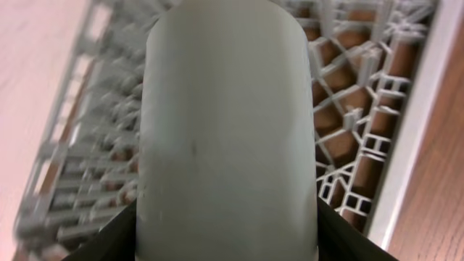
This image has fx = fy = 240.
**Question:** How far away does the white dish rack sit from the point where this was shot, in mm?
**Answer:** 436 millimetres

